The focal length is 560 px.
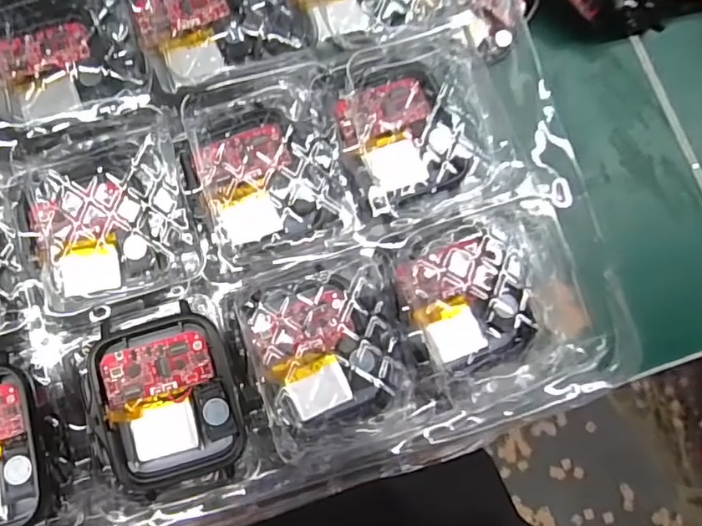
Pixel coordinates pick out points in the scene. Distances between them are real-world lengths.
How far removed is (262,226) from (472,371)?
75 millimetres

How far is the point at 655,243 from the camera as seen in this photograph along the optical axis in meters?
0.290

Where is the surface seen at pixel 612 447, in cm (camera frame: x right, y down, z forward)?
(42.8, 32.1, 109.6)

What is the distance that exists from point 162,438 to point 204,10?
0.445ft

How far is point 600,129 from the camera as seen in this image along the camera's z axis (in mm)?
292

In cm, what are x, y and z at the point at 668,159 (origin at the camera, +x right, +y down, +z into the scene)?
(13.7, -4.7, 29.2)

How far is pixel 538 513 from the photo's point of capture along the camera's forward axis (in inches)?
40.55

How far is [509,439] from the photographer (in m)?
1.038

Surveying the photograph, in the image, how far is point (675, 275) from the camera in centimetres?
29.3

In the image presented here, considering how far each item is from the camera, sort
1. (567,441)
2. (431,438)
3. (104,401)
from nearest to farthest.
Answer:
(104,401), (431,438), (567,441)

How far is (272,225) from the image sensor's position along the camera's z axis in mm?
172

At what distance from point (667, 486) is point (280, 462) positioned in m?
1.152

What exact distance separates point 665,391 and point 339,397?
1.138 m

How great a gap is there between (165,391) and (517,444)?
986mm

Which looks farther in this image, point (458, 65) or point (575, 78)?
point (575, 78)

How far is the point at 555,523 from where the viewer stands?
1.035m

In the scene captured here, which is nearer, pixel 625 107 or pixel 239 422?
pixel 239 422

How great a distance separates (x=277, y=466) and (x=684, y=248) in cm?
22.2

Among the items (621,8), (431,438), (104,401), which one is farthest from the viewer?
(621,8)

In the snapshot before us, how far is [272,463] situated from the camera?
0.158 m

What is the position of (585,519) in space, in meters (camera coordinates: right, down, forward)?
(0.369, 0.430, 1.051)

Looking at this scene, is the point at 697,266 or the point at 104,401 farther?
the point at 697,266

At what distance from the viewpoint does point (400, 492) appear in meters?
0.348
